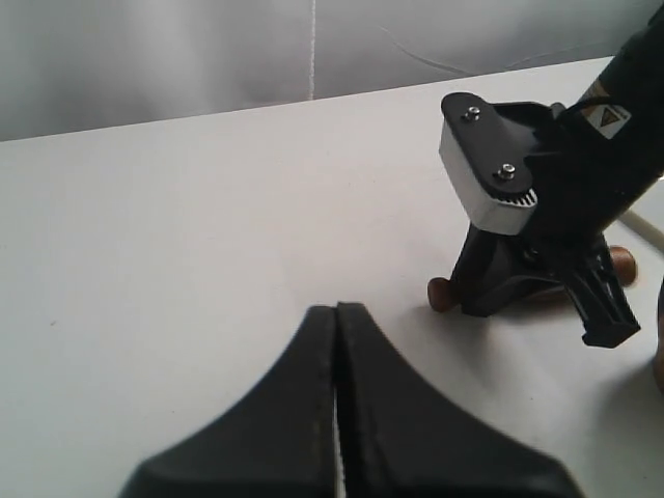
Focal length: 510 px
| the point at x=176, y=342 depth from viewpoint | 0.385 metres |
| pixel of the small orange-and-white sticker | x=604, y=116 |
